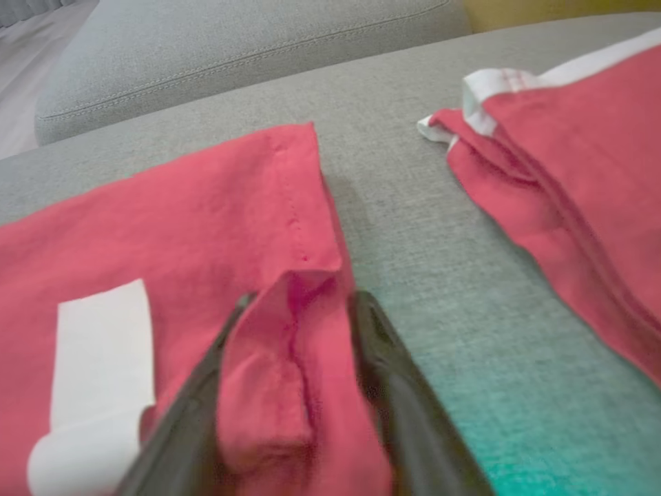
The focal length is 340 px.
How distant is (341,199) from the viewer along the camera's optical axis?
12.9 centimetres

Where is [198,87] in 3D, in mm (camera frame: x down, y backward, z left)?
(-175, -370, 144)

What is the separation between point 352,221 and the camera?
0.397 ft

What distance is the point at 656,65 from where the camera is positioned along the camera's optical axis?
10.9 cm

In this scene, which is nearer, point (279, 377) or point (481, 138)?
point (279, 377)

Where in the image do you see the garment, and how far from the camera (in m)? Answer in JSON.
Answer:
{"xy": [67, 241], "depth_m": 0.111}

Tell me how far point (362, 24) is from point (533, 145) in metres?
0.36

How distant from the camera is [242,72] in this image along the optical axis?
0.37 metres

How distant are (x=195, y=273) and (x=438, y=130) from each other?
4.31 inches

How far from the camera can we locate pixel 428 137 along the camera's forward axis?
14.8 centimetres

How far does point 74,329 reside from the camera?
90 millimetres

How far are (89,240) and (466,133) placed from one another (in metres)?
0.14

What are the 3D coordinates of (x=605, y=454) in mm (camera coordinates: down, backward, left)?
(44, -71, -59)

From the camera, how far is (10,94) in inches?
56.54

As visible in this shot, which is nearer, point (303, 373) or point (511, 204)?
point (303, 373)

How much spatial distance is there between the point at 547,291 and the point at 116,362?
0.390 feet

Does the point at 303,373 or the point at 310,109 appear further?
the point at 310,109

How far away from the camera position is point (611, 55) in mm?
120
